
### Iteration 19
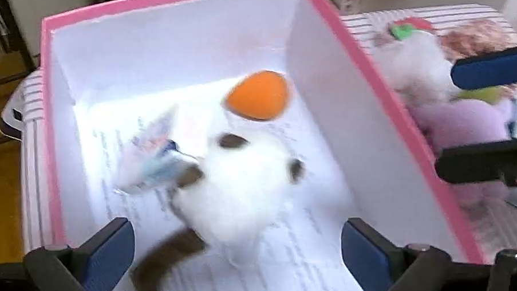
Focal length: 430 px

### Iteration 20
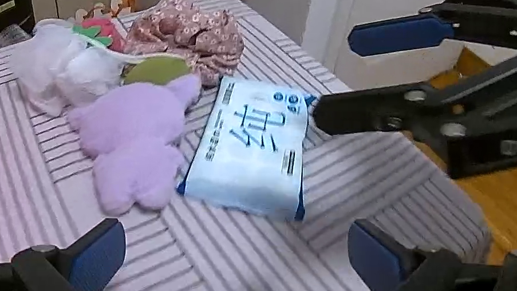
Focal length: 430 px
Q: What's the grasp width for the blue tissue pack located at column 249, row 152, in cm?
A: 7.3
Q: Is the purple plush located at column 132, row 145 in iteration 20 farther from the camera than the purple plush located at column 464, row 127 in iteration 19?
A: Nope
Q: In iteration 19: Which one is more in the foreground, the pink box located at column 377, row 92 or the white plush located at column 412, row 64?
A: pink box
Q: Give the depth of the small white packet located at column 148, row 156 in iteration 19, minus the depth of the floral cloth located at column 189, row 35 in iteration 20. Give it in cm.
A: -7.6
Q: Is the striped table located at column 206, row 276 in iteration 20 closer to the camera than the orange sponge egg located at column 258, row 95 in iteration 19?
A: Yep
